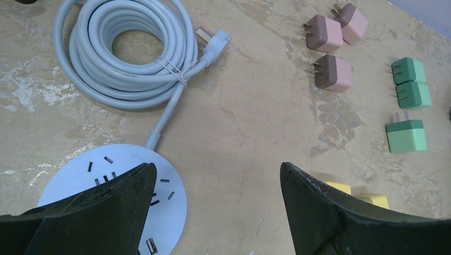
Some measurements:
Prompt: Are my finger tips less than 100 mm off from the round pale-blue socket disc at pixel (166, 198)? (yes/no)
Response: yes

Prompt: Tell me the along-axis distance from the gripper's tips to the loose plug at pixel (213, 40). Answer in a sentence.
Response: Projected onto the approach axis, the distance from the fingertips to the loose plug at pixel (213, 40) comes to 5.7 in.

